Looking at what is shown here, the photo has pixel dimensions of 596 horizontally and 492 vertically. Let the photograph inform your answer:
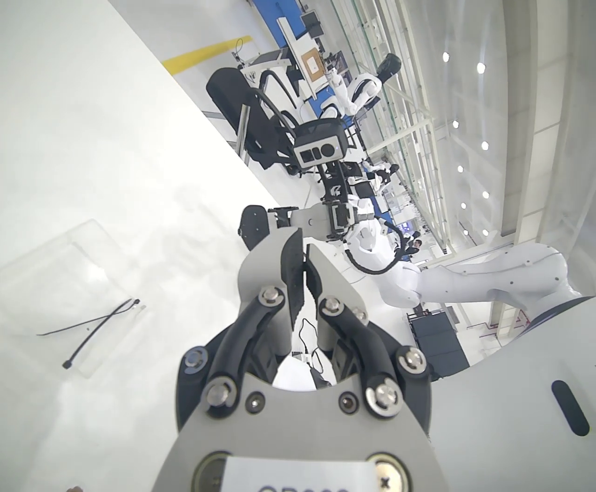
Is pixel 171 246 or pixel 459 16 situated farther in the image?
pixel 459 16

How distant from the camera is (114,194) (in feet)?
0.806

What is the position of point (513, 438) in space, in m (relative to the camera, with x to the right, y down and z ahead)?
(0.306, 0.280, 0.282)

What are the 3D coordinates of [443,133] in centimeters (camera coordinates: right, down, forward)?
(331.3, -264.8, 510.8)

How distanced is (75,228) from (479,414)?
0.602m

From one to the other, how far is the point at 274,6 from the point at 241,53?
2173 mm

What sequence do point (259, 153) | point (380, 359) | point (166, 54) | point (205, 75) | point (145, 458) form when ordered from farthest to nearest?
point (205, 75), point (166, 54), point (259, 153), point (145, 458), point (380, 359)

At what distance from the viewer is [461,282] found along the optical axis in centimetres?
48.1

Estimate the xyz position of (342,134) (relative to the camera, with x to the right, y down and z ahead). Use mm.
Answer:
(50, -140, 277)

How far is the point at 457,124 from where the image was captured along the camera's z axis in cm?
474.2

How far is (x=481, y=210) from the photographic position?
17.659ft

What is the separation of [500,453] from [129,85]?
0.785 metres

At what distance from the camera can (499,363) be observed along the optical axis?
1.179 feet

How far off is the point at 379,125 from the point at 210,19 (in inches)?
175.47

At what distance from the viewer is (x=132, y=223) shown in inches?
9.94

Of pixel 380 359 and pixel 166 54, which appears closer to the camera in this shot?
pixel 380 359

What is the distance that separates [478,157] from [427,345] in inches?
171.40

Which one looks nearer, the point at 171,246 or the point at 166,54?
the point at 171,246

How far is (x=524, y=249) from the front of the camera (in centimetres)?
42.2

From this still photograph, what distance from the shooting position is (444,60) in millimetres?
4075

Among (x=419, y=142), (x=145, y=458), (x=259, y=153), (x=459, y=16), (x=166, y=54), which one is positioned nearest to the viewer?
(x=145, y=458)

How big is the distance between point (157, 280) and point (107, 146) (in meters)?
0.174

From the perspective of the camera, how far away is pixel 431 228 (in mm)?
5825
